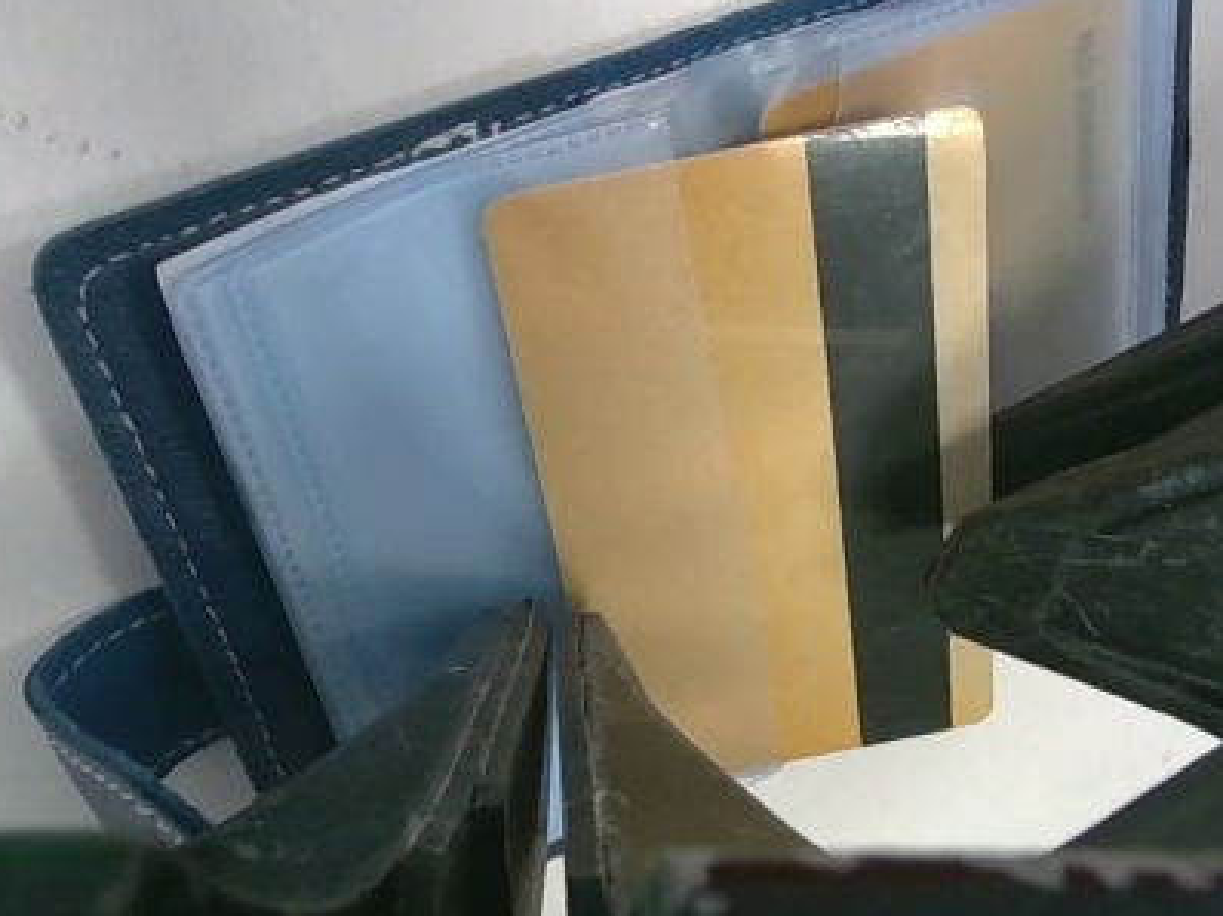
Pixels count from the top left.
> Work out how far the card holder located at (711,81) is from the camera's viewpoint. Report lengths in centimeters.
Around 13.7 cm.
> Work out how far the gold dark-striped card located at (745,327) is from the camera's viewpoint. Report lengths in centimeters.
Around 14.1 cm.
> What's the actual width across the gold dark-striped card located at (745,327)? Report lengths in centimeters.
Best guess: 5.7 cm.
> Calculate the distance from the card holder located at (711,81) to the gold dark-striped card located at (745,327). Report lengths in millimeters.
Approximately 28 mm.
